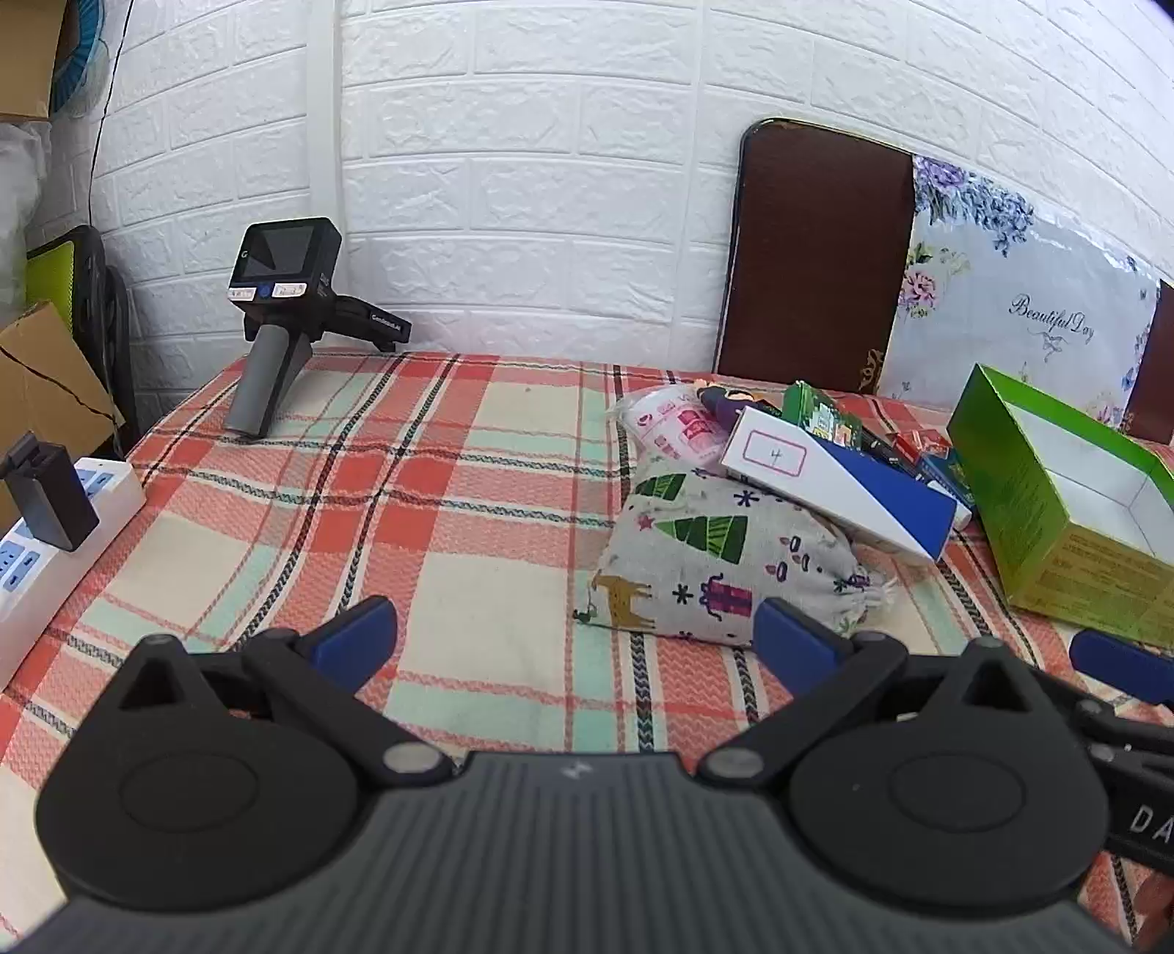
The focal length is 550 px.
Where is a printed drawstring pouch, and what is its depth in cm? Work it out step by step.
Position in the image: (705, 566)
Endpoints: (717, 643), (770, 494)
Size in the image = √((770 − 717)² + (643 − 494)²) = 158 px
Real size ≈ 7.3 cm
Distance from the camera = focal length × real size ÷ size in the image = 550 × 7.3 ÷ 158 = 25.4 cm
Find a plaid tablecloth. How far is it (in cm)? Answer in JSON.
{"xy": [470, 529], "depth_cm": 30.3}
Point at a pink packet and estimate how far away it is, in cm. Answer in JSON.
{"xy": [676, 426], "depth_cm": 35.4}
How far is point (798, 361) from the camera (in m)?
0.495
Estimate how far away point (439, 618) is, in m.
0.251
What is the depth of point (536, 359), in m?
0.506
